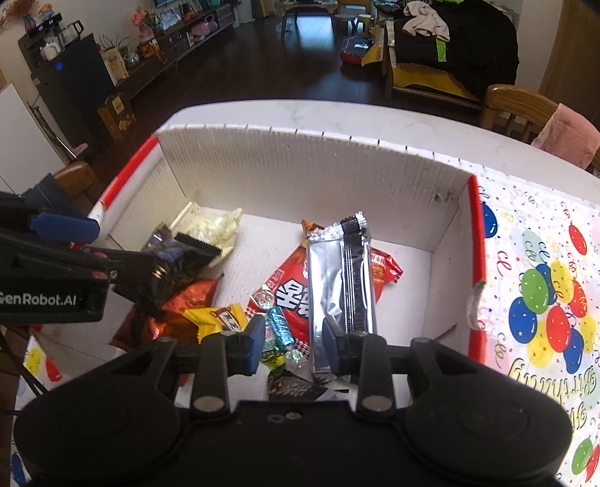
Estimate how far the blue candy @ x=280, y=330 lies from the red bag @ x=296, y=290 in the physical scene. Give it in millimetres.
35 millimetres

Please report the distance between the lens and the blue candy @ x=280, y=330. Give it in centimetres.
21.0 centimetres

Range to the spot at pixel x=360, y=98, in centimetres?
176.3 centimetres

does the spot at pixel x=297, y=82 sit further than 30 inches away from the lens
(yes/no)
yes

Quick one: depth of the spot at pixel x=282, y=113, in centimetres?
41.7 centimetres

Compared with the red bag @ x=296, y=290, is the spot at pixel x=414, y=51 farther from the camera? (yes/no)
yes

